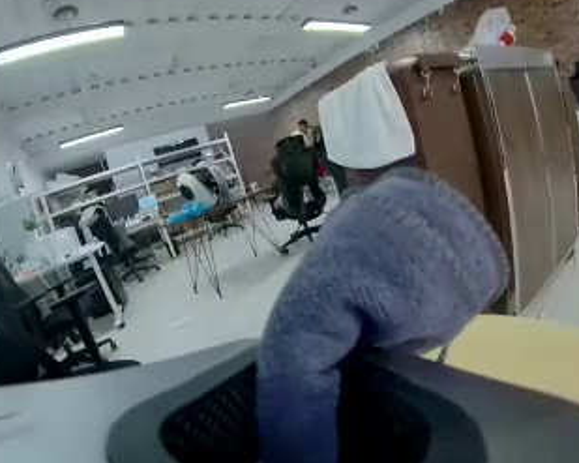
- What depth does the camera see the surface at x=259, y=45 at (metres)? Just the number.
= 3.765
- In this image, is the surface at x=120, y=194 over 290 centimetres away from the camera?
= Yes
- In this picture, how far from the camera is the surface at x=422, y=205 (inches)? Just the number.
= 3.4
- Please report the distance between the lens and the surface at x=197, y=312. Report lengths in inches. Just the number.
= 88.4
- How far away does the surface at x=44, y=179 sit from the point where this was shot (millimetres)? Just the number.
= 4505
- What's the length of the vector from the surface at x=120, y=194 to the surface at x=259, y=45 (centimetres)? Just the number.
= 341.2
